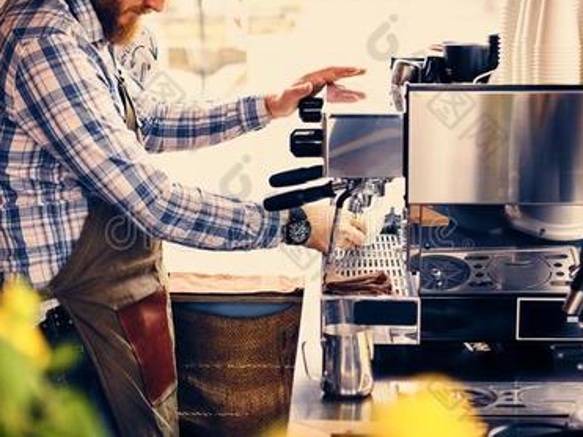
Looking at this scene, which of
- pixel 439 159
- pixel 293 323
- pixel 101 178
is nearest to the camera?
pixel 439 159

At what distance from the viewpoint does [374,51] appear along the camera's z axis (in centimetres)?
360

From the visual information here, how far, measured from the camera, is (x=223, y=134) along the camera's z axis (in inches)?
130

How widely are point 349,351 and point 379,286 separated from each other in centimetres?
19

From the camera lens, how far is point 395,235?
2716mm

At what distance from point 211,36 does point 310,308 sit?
1.24 meters

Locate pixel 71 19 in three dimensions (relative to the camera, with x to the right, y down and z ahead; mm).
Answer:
(-425, -384, 2680)

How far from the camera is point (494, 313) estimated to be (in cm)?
208

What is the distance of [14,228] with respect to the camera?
2.69m

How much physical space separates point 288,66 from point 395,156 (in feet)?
5.37

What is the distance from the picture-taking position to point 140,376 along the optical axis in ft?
9.06

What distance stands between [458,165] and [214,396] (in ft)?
5.73

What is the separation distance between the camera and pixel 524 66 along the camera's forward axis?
2.14 m

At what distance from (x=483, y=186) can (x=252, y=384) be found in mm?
1720

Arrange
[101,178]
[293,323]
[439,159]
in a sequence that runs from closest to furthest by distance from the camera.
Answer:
[439,159], [101,178], [293,323]

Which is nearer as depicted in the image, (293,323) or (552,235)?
(552,235)

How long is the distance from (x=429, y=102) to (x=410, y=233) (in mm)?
235

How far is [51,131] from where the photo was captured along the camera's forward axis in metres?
2.58

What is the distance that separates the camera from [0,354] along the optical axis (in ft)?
2.23

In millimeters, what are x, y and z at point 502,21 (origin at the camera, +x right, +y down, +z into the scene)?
(355, -332, 2343)

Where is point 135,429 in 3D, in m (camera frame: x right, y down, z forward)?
(-0.31, 0.42, 2.77)

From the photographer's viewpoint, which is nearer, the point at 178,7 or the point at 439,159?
the point at 439,159

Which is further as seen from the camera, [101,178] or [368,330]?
[101,178]
